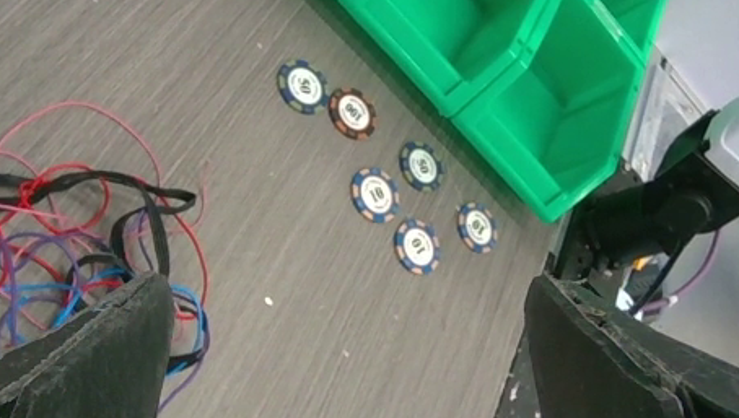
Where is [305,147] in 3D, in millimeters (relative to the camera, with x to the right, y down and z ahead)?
(-43, -42, 474)

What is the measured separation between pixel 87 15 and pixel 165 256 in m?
0.153

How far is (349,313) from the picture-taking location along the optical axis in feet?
1.500

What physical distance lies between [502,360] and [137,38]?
1.112 ft

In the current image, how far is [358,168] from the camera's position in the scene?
0.498m

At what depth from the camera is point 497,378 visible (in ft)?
1.704

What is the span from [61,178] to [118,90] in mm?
69

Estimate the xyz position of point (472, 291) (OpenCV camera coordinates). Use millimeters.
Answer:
(78, 62, 531)

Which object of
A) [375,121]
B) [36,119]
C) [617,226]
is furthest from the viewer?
[617,226]

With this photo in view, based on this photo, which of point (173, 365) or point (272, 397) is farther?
point (272, 397)

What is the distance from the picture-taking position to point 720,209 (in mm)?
531

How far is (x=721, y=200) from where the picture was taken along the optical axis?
0.528 meters

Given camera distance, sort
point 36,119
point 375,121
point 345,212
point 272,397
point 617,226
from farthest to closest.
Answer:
point 617,226
point 375,121
point 345,212
point 272,397
point 36,119

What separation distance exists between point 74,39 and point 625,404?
383 mm

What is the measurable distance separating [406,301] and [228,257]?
0.442ft

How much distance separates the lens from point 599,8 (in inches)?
24.05

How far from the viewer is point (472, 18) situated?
627 millimetres

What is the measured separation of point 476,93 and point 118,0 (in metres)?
0.254

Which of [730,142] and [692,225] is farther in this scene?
[692,225]

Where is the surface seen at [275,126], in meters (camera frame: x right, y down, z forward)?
(-0.062, -0.055, 0.465)

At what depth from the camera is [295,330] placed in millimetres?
429

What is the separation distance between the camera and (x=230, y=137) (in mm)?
440
